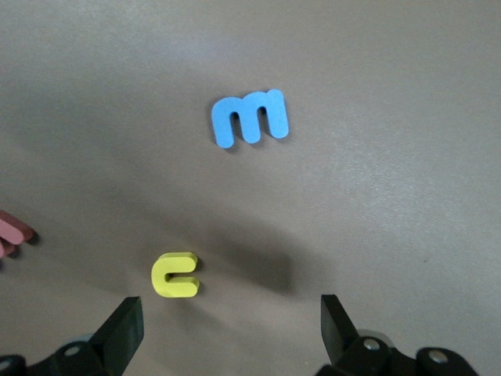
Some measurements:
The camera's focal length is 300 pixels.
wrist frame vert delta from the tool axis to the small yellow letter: up by 1.3 cm
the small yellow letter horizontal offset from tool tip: left by 3.9 cm
